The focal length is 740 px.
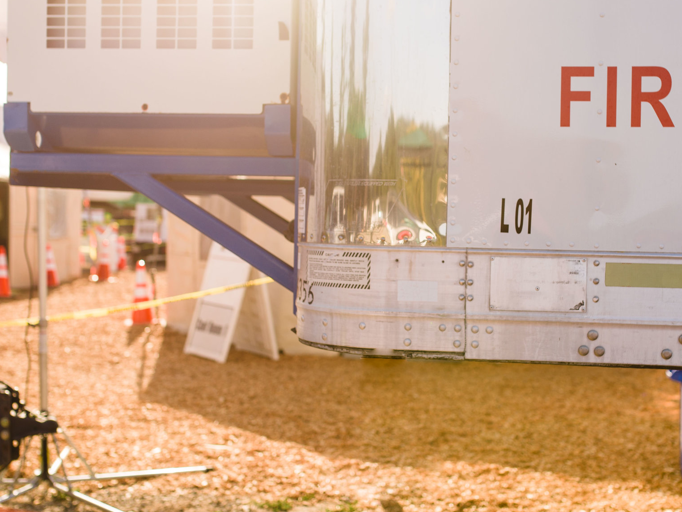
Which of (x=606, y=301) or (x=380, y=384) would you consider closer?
(x=606, y=301)

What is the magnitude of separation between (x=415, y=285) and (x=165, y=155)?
5.13 feet

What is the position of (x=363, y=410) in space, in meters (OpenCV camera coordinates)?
(0.21, 1.38, 6.61)

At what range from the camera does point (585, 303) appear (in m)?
2.29

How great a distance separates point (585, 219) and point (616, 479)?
3227 millimetres

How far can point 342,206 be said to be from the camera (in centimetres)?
250

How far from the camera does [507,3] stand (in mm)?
2332

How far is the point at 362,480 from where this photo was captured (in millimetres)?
4970

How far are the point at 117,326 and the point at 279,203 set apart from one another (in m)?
3.65

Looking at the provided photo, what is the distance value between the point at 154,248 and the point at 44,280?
13537mm

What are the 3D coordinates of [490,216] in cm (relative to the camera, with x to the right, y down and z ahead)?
(48, -13, 235)

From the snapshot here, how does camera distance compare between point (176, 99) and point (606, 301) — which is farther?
point (176, 99)

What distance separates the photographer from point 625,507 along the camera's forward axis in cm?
438

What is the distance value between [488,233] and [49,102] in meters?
2.12

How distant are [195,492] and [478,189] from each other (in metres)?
3.28

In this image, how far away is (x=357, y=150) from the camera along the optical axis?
8.07 ft

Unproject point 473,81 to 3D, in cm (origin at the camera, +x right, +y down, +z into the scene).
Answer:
(43, -57, 236)

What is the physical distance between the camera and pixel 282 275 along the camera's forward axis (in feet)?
10.9

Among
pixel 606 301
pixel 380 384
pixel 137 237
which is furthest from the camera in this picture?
pixel 137 237

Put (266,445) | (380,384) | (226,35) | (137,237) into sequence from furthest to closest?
(137,237)
(380,384)
(266,445)
(226,35)

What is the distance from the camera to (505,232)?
92.1 inches

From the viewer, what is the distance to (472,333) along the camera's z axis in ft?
7.78

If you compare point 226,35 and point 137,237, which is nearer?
point 226,35
